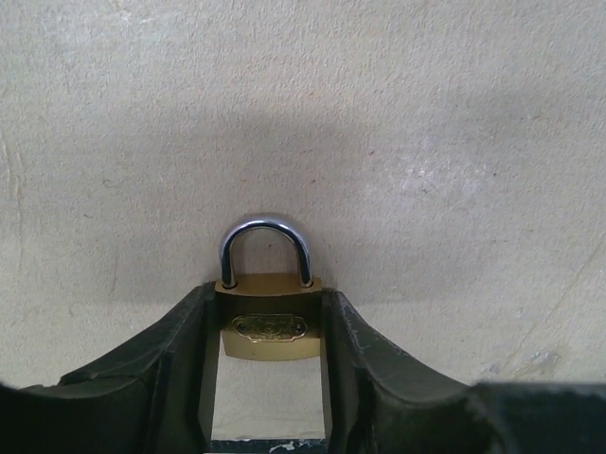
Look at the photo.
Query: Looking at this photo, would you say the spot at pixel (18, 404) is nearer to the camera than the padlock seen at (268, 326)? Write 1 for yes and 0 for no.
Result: 1
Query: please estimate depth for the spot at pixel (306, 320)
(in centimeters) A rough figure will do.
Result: Approximately 14 centimeters.
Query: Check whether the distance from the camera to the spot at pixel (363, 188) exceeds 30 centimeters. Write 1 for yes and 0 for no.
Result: 0
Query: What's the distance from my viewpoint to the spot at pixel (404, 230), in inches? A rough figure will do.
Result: Somewhere near 5 inches.
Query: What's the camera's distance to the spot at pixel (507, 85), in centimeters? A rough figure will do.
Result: About 12 centimeters from the camera.
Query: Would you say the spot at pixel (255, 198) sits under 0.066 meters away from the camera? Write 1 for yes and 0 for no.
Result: 0
